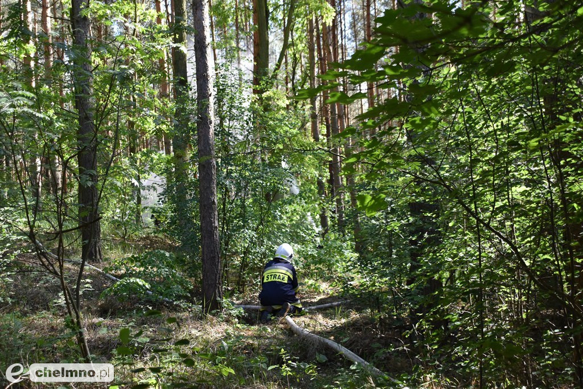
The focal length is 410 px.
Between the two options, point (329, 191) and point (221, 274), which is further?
point (329, 191)

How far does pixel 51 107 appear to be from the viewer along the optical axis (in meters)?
5.17

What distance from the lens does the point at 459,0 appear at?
1836 millimetres

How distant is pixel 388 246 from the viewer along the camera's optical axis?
19.1 feet

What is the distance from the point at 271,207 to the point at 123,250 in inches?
177

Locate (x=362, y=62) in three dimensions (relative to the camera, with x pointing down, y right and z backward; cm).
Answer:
(-45, 24, -141)

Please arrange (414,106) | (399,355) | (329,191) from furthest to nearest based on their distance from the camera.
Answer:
(329,191) → (399,355) → (414,106)

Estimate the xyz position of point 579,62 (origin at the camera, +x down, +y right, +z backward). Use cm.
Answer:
(-67, 145, -208)

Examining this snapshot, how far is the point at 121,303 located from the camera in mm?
6496

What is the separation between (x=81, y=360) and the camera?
3.58m

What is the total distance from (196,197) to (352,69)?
7266 mm

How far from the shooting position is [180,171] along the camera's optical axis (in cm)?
703

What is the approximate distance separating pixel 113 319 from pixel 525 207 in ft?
17.9

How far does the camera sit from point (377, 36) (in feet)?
4.27

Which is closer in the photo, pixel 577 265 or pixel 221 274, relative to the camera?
pixel 577 265

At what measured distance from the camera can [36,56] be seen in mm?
4988

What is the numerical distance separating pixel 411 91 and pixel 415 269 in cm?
454

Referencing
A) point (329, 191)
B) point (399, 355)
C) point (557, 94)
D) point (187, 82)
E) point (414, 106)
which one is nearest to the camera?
point (414, 106)

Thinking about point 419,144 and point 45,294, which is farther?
point 45,294

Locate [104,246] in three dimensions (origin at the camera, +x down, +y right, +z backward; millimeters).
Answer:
(1326, -4733, -10438)

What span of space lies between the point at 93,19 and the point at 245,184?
42.2 feet

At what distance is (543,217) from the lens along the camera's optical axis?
2.82 m

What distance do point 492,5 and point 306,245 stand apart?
8.10 m
